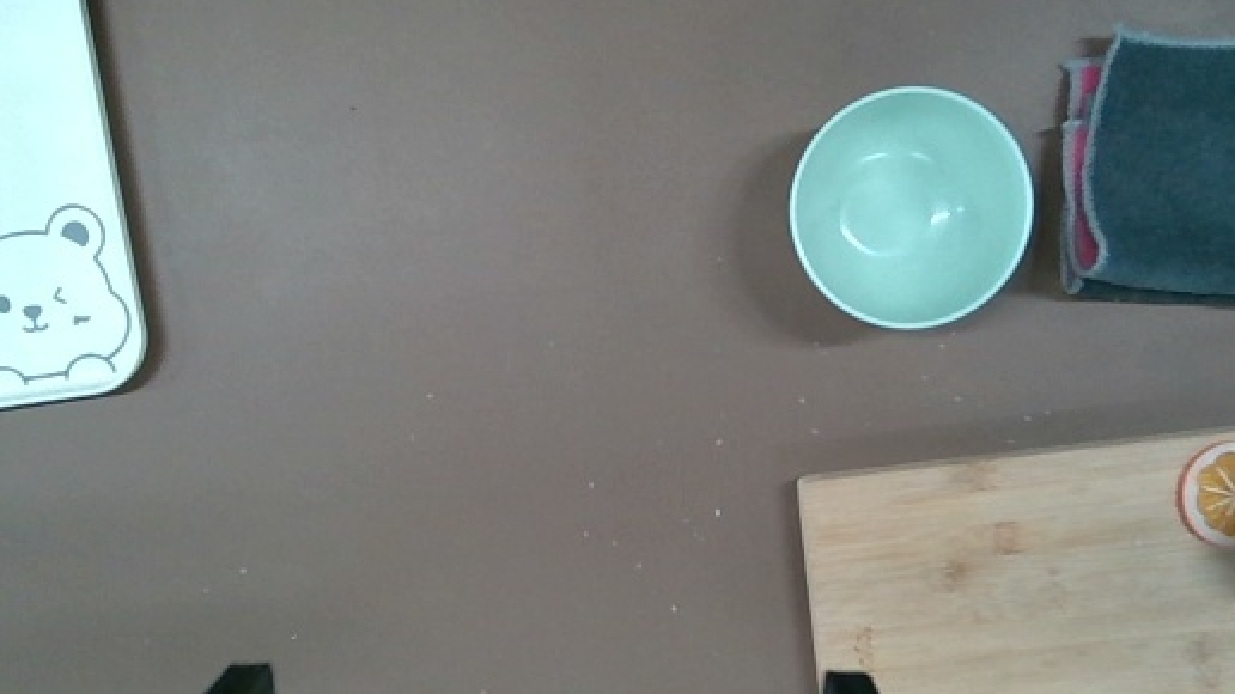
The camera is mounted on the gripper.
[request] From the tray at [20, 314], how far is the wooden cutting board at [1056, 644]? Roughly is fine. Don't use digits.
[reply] Sixty-three centimetres.
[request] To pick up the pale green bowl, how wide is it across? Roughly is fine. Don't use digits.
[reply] Twelve centimetres.
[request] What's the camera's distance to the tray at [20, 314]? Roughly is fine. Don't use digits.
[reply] Fifty-five centimetres.
